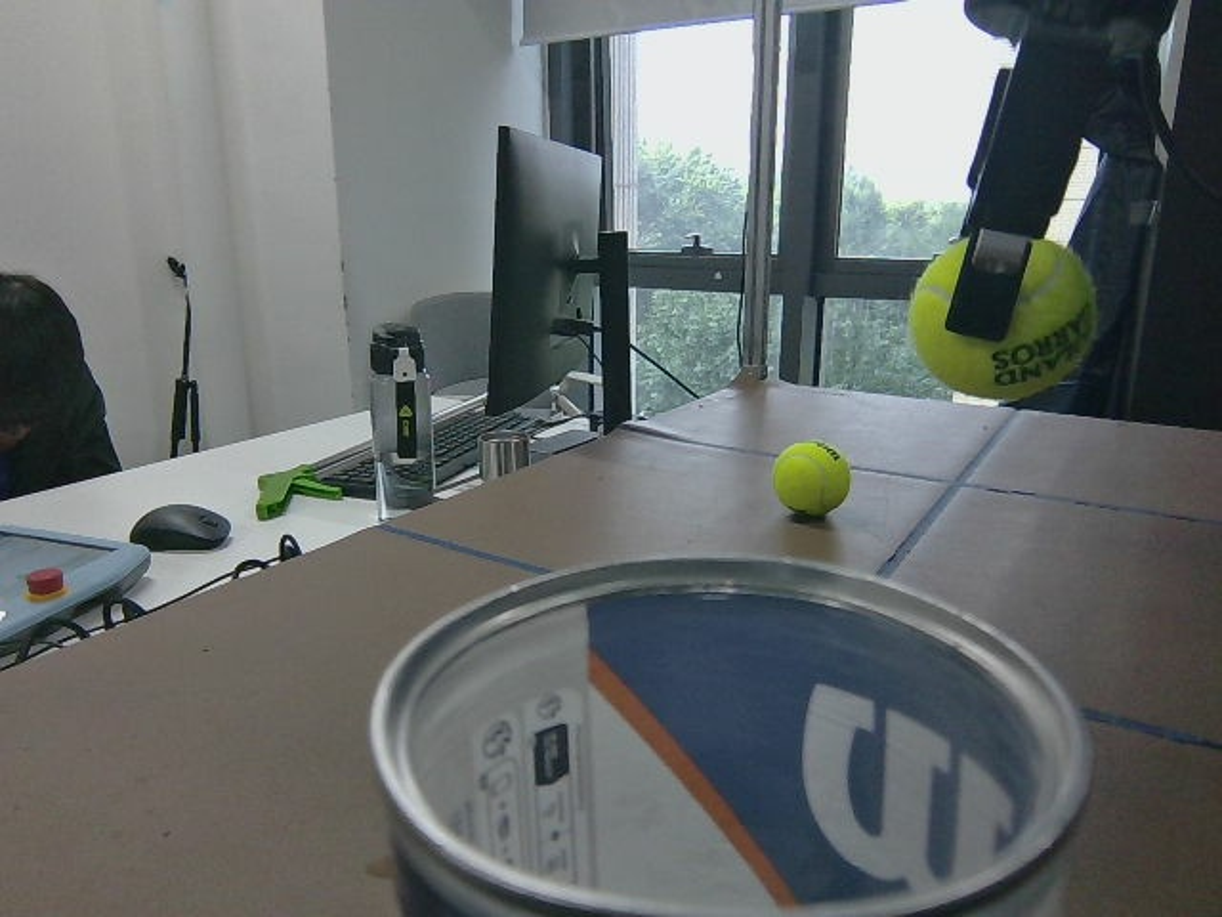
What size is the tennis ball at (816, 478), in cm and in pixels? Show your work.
Actual size ~ 6.5 cm
Edges: (774, 478), (850, 478)
Apparent size = 850 - 774 = 76 px
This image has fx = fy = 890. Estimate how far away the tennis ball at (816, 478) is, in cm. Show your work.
Depth = focal length * actual size / apparent size = 890 * 6.5 / 76 = 76.1 cm
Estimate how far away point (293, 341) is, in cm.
241.5
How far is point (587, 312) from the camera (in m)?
1.34
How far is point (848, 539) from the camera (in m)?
0.74
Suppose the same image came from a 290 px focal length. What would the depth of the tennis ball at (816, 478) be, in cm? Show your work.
Depth = focal length * actual size / apparent size = 290 * 6.5 / 76 = 24.8 cm
